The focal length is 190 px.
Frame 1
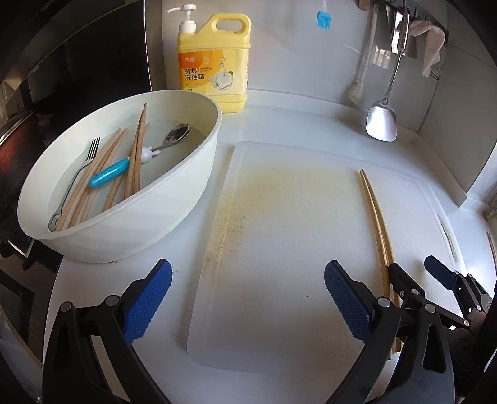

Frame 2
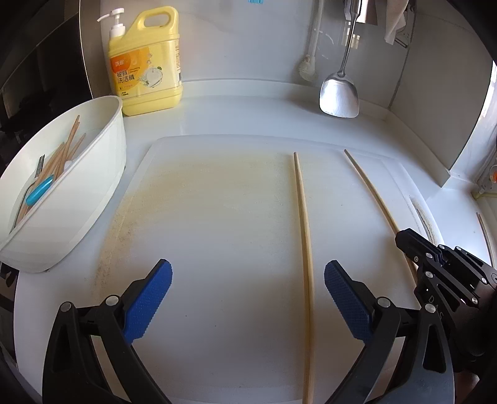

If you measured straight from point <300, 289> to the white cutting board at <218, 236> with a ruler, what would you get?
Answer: 7.3 cm
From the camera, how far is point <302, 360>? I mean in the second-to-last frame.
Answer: 10.3 cm
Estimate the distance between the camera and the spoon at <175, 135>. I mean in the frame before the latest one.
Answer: 23.7 cm
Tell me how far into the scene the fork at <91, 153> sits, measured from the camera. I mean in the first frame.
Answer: 22.1 cm
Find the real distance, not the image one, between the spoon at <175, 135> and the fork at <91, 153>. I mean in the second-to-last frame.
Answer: 15.3 cm
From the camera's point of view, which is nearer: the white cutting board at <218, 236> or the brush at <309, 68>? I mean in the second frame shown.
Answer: the white cutting board
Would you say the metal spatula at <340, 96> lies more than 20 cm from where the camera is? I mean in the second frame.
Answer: yes
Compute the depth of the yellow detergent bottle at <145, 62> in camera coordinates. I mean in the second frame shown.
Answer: 22.3 cm
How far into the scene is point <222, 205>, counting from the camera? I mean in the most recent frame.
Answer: 16.5 cm
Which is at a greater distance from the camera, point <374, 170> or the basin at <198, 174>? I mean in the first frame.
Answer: point <374, 170>
